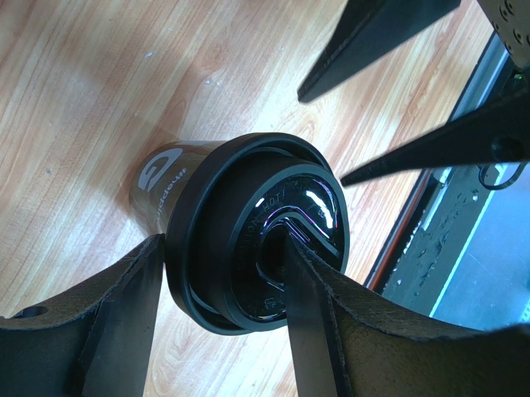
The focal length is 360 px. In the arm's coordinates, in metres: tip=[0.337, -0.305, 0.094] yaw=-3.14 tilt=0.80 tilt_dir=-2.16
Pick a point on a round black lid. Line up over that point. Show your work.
Round black lid: at (255, 232)
Where the gripper would land: (221, 247)
Offset right in the picture ≈ 0.002 m
Offset up in the picture ≈ 0.012 m
Picture right, in the arm's axes = (cos(yaw), sin(yaw)) = (cos(-3.14), sin(-3.14)) = (-1.000, -0.002)
Picture up, in the arm's axes = (-sin(yaw), cos(yaw)) = (0.002, -1.000)
Move = offset right × picture right + offset up × picture up = 0.002 × (-1.000, -0.002) + 0.012 × (0.002, -1.000) = (-0.002, -0.012) m
Goal = tip + move = (0.337, -0.305) + (-0.002, -0.012) = (0.335, -0.317) m
Length of the move = √((-0.002)² + (-0.012)²) = 0.012 m
Lined up already (within 0.02 m)? 0.012 < 0.02, so yes
